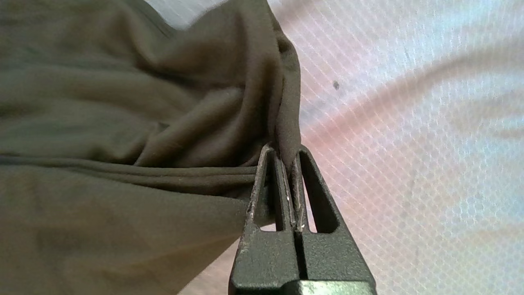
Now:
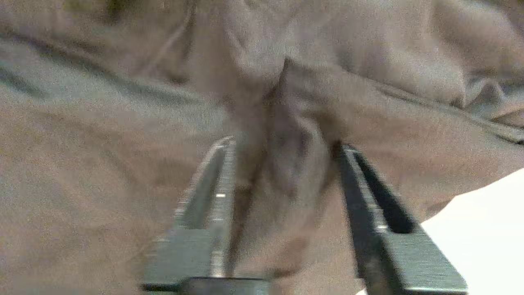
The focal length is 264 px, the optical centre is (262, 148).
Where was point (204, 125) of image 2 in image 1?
out of view
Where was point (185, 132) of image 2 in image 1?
out of view
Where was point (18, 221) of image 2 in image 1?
out of view
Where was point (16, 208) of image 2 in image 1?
out of view
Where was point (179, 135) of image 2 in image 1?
out of view
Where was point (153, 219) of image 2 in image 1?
out of view
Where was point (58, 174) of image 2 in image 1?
out of view
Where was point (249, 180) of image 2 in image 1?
out of view
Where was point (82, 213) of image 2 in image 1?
out of view
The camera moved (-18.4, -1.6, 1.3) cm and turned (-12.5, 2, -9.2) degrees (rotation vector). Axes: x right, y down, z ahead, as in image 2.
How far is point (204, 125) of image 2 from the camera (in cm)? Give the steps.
Match in image 1: out of view, so can't triangulate
Depth ≈ 14.4 cm
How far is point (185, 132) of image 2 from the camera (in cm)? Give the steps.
Match in image 1: out of view, so can't triangulate
Depth ≈ 14.2 cm
